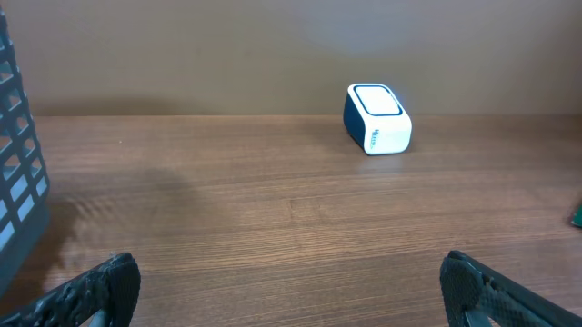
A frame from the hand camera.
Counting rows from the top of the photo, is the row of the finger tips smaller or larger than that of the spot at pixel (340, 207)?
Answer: Larger.
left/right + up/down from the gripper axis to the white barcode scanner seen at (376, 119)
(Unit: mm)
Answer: 136 millimeters to the right, 73 millimeters down.
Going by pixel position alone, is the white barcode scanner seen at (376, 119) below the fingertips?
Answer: No.
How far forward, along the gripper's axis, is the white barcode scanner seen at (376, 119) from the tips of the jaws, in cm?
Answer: 39.2 centimeters.
